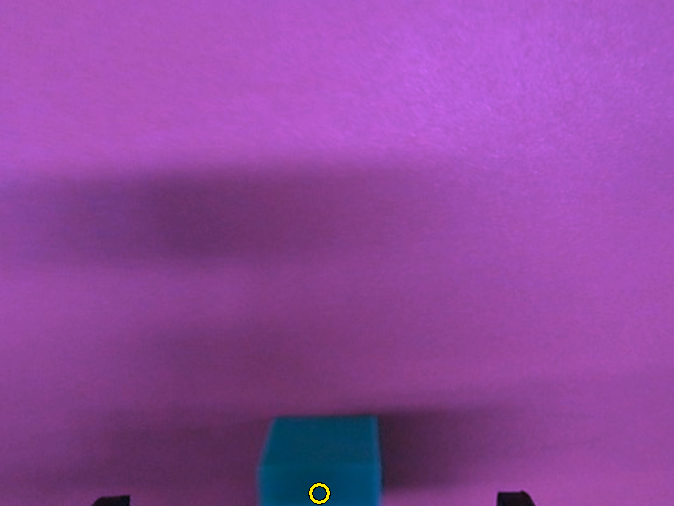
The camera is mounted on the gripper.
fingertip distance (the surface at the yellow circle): 1.0 centimeters
